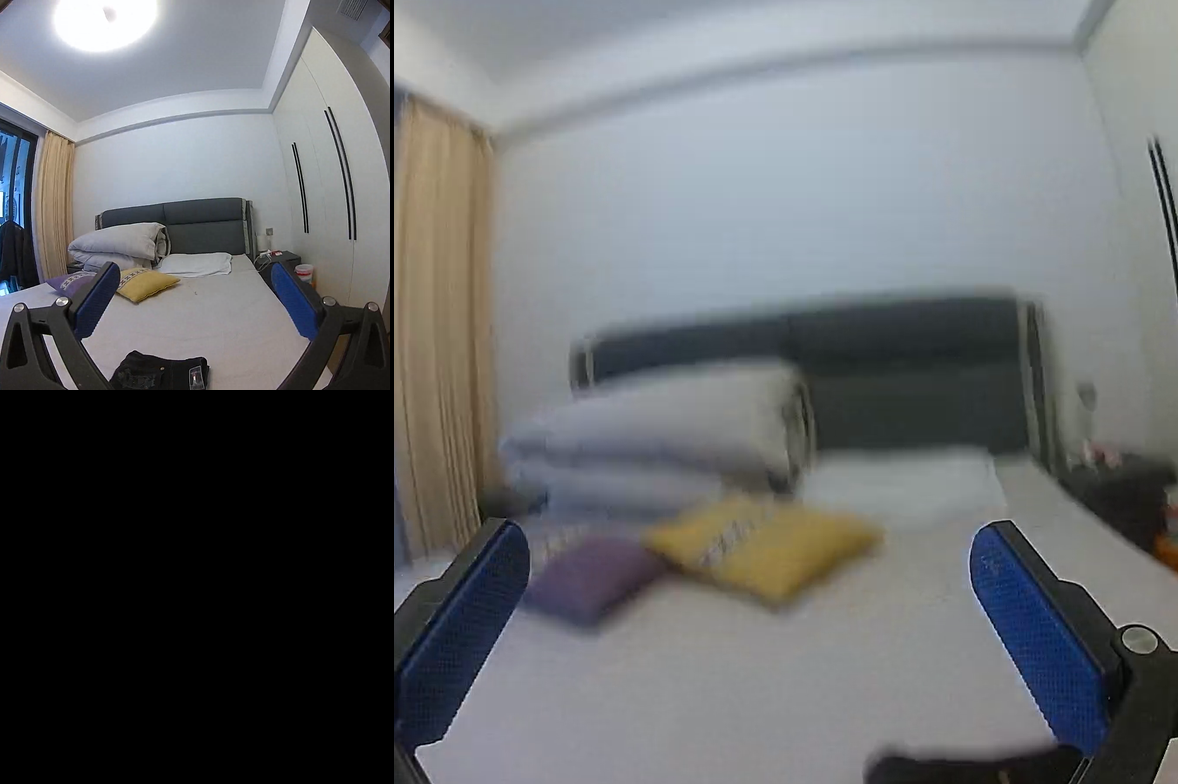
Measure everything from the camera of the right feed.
Measured from the camera, the closer of pixel (735,379) and pixel (567,768) is pixel (567,768).
The image puts pixel (547,489) at a depth of 1.67 meters.
Of the two, pixel (640,120) and pixel (1052,665), the farther is pixel (640,120).
Relative to the camera, pixel (980,284) sits at a depth of 2.31 meters.
The camera depth at pixel (768,184) is 2.43 meters.
Measured in 3D, the distance from pixel (640,120) to pixel (735,379) is 1.65 meters.
Taking depth into account, pixel (1052,665) and pixel (980,284) are 2.44 meters apart.
